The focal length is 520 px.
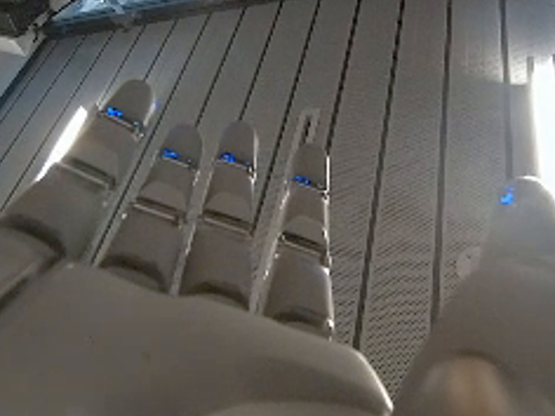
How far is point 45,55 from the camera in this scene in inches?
109.78

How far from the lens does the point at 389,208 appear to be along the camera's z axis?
5.050ft

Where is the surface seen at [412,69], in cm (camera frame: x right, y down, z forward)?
(49.4, -46.7, 182.1)

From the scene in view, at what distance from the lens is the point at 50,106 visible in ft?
8.180

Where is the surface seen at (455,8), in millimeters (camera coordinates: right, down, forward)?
(689, -715, 1912)

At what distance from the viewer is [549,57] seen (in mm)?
1620

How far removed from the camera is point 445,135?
1606 millimetres

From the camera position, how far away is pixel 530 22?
1731 mm

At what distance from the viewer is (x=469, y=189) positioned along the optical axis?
147.2 cm

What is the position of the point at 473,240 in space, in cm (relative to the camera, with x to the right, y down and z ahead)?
(53.6, 7.9, 137.9)

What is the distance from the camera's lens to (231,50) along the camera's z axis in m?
2.276

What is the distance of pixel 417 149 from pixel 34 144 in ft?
5.502

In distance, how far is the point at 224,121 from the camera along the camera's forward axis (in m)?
2.033
